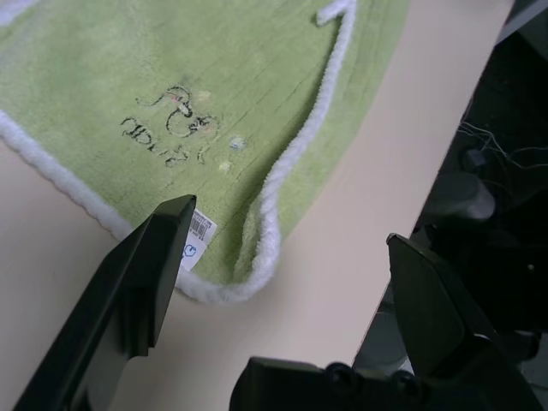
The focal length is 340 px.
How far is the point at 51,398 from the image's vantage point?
5.5 cm

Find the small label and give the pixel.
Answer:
[196, 236]

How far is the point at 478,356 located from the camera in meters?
0.078
